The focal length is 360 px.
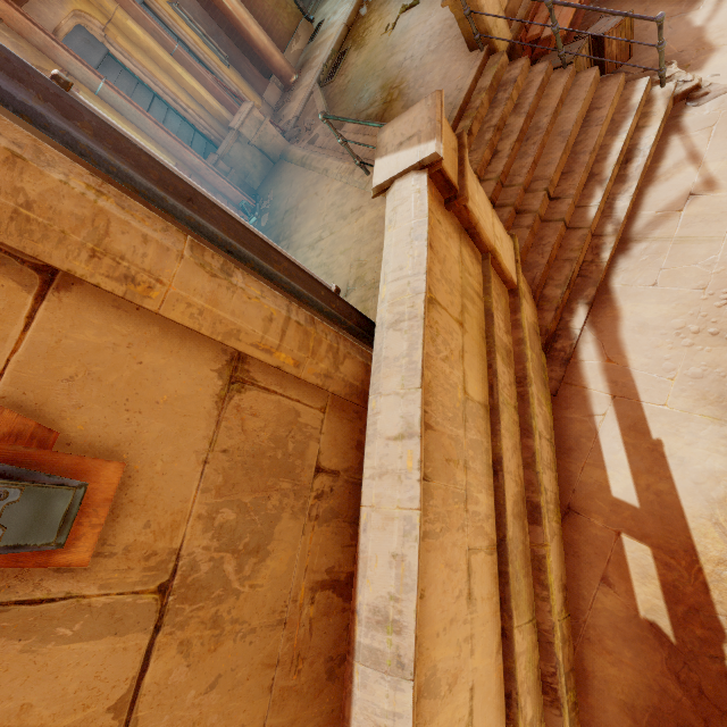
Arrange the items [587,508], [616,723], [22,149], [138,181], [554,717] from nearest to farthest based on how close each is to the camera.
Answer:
[22,149] < [138,181] < [554,717] < [616,723] < [587,508]

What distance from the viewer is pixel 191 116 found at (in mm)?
7531

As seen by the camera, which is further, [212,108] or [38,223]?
[212,108]

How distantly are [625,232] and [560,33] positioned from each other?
11.3 ft

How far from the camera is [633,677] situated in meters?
3.01

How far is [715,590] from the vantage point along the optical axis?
2945 mm

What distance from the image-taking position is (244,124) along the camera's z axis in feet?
23.0

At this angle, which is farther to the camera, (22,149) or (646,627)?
(646,627)

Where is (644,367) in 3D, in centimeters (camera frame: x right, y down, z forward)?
(317, 4, 410)

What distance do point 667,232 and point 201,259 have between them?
18.2ft

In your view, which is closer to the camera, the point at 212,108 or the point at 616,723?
the point at 616,723

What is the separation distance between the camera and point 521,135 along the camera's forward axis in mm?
5391

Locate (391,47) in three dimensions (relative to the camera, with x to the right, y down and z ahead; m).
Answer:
(0.60, -6.79, 7.80)

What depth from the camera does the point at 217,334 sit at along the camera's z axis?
4.91 ft

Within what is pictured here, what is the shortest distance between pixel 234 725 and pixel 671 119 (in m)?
7.78

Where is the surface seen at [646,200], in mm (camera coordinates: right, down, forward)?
(3777, -2172, 4844)

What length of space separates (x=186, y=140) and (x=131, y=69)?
1.34 m

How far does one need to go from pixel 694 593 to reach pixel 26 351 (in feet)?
15.2

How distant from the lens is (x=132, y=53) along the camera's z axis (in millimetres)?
6672

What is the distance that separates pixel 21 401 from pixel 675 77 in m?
7.96

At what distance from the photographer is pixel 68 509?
1.07m

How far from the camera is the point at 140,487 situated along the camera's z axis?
1.30 meters

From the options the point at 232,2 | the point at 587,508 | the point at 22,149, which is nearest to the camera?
the point at 22,149
